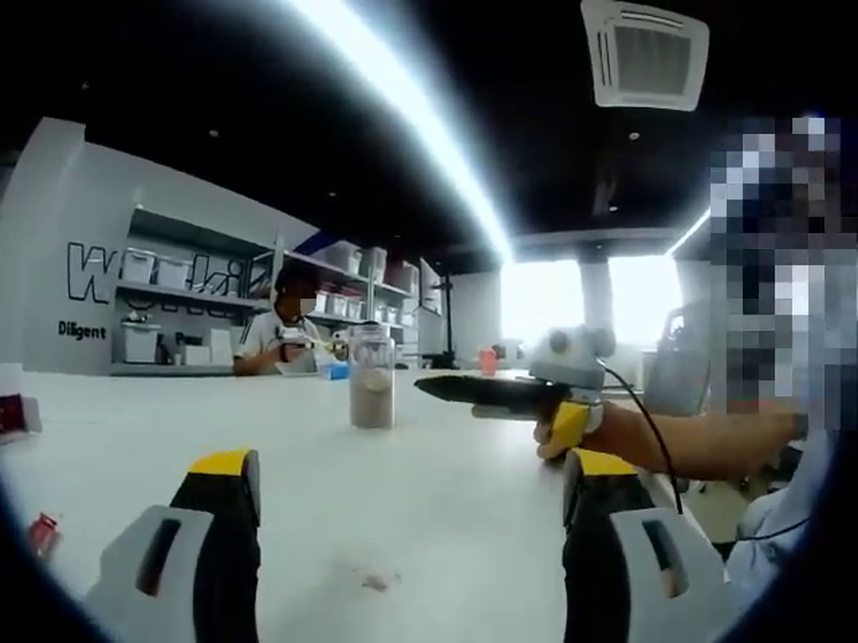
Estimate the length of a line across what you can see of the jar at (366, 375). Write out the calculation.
Actual size ≈ 6.8 cm
Opposite edges: (351, 376), (393, 375)
Apparent size = √((393 - 351)² + (376 - 375)²) = 42 px
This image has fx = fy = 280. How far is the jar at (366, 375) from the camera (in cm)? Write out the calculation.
Distance = focal length · actual size / apparent size = 280 · 6.8 / 42 = 45.3 cm
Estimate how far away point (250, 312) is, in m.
2.57
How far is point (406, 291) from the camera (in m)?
5.01
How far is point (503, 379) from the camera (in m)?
0.27
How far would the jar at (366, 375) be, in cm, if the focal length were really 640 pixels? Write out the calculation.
Distance = focal length · actual size / apparent size = 640 · 6.8 / 42 = 103.6 cm
